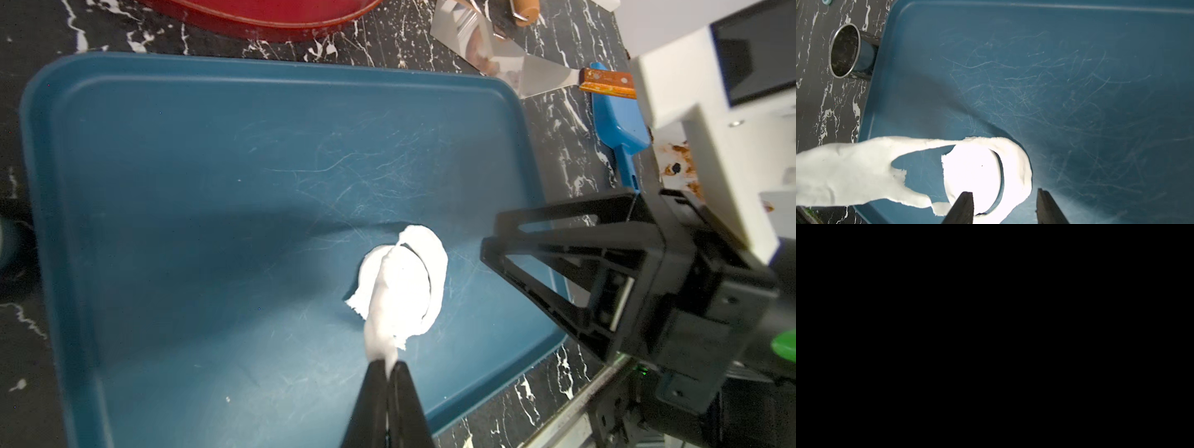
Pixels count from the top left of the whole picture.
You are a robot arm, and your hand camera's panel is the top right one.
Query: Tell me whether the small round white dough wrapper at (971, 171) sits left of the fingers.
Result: yes
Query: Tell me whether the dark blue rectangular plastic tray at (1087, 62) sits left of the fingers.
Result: no
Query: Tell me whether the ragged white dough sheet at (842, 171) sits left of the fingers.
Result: yes
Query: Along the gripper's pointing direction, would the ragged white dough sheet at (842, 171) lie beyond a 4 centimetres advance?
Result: no
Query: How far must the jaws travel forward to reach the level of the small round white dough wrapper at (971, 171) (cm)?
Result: 5.8 centimetres
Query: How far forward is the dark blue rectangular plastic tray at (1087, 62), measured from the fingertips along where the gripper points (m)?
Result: 0.076 metres
